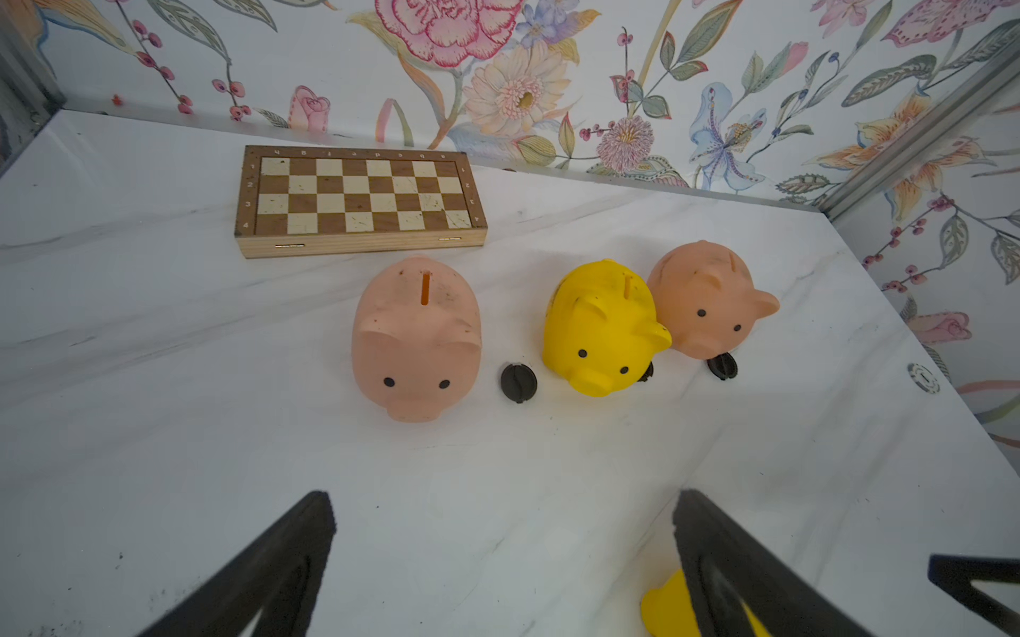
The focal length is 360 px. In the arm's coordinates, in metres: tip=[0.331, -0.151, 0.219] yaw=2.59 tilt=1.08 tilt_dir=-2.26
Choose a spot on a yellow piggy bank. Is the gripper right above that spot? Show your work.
Yellow piggy bank: at (603, 333)
Where the gripper would land: (440, 549)
Offset right in the picture ≈ 0.108 m
Offset up in the picture ≈ 0.132 m
Picture right, in the arm's axes = (cos(yaw), sin(yaw)) = (cos(2.59), sin(2.59)) = (-0.852, 0.524)
Picture up, in the arm's axes = (-sin(yaw), cos(yaw)) = (-0.524, -0.852)
Move = offset right × picture right + offset up × picture up = 0.108 × (-0.852, 0.524) + 0.132 × (-0.524, -0.852) = (-0.161, -0.056) m
Goal = tip + move = (0.331, -0.151) + (-0.161, -0.056) = (0.170, -0.207) m
Length of the move = √((-0.161)² + (-0.056)²) = 0.170 m
Lined up (within 0.02 m)? 0.170 ≥ 0.02, so no
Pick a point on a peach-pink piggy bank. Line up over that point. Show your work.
Peach-pink piggy bank: at (416, 341)
Where the gripper would land: (440, 549)
Offset right in the picture ≈ -0.033 m
Offset up in the picture ≈ 0.104 m
Picture right, in the arm's axes = (cos(yaw), sin(yaw)) = (cos(2.59), sin(2.59)) = (-0.852, 0.524)
Picture up, in the arm's axes = (-sin(yaw), cos(yaw)) = (-0.524, -0.852)
Move = offset right × picture right + offset up × picture up = -0.033 × (-0.852, 0.524) + 0.104 × (-0.524, -0.852) = (-0.026, -0.106) m
Goal = tip + move = (0.331, -0.151) + (-0.026, -0.106) = (0.305, -0.257) m
Length of the move = √((-0.026)² + (-0.106)²) = 0.109 m
Lined up before the move (within 0.02 m)? 0.109 ≥ 0.02, so no
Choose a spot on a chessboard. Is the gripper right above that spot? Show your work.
Chessboard: at (324, 200)
Where the gripper would land: (440, 549)
Offset right in the picture ≈ -0.145 m
Offset up in the picture ≈ 0.278 m
Picture right, in the arm's axes = (cos(yaw), sin(yaw)) = (cos(2.59), sin(2.59)) = (-0.852, 0.524)
Picture up, in the arm's axes = (-sin(yaw), cos(yaw)) = (-0.524, -0.852)
Move = offset right × picture right + offset up × picture up = -0.145 × (-0.852, 0.524) + 0.278 × (-0.524, -0.852) = (-0.022, -0.313) m
Goal = tip + move = (0.331, -0.151) + (-0.022, -0.313) = (0.309, -0.464) m
Length of the move = √((-0.022)² + (-0.313)²) = 0.314 m
Lined up (within 0.02 m)? 0.314 ≥ 0.02, so no
